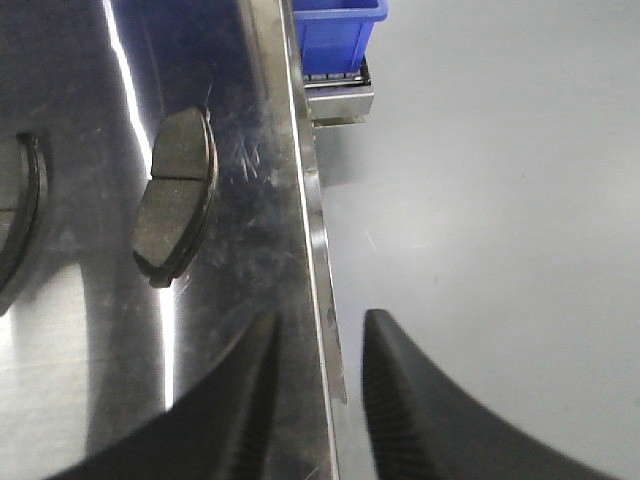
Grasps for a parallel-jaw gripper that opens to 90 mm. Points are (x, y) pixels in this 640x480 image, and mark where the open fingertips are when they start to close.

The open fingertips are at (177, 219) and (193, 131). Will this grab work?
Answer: No

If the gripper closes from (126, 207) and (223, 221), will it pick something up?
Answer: Yes

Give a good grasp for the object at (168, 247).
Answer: [[136, 181], [232, 189]]

